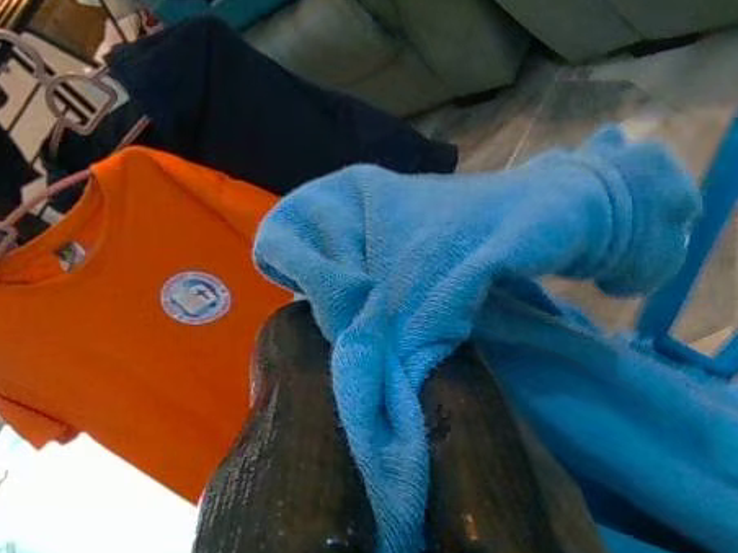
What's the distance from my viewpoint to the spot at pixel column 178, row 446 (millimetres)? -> 756 millimetres.
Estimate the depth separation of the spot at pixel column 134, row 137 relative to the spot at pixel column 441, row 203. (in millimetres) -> 591 millimetres.
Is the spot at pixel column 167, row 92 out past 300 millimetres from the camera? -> Yes.
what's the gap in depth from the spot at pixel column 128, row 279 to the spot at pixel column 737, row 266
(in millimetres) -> 215 millimetres.
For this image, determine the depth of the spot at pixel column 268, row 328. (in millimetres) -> 86 millimetres.
